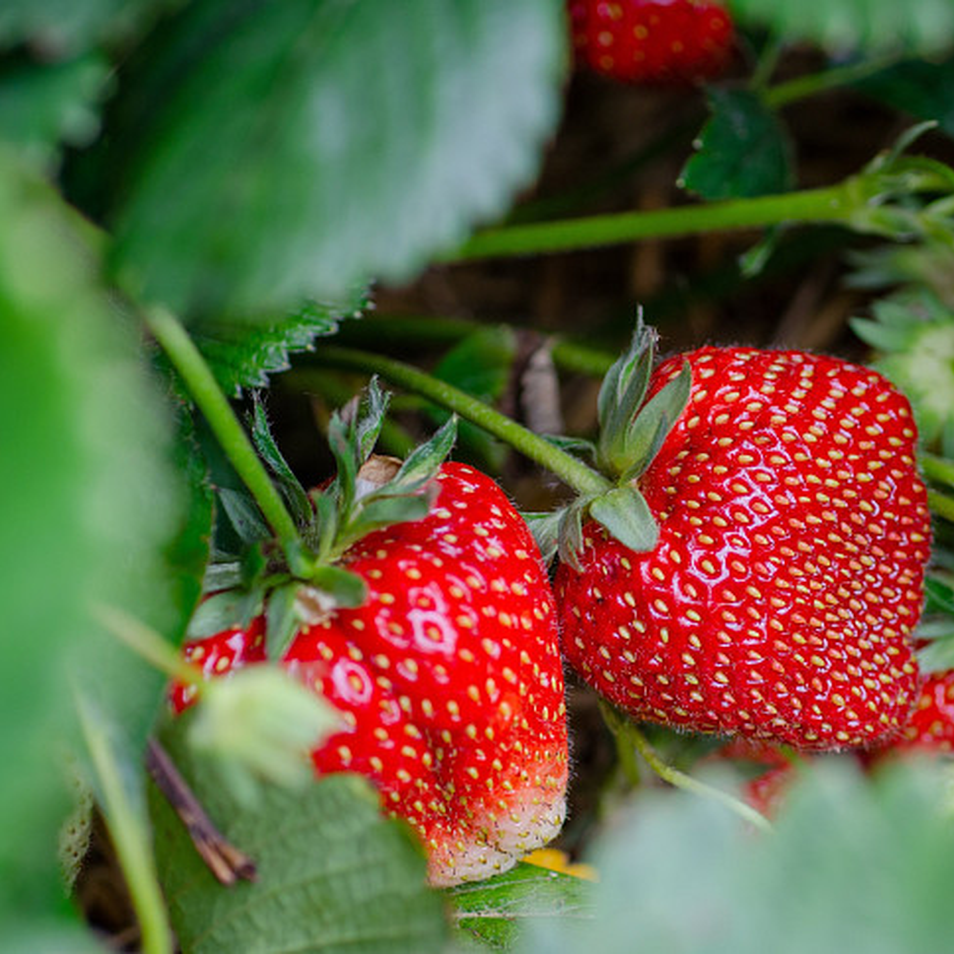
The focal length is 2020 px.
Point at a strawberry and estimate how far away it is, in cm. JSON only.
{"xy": [432, 669], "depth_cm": 20.8}
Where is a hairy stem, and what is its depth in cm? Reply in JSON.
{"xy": [472, 414], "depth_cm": 23.6}
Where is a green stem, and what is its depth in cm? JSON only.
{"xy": [734, 211], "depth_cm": 26.6}
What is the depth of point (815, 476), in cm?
23.3
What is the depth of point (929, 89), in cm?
28.8
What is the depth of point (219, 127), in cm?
18.2
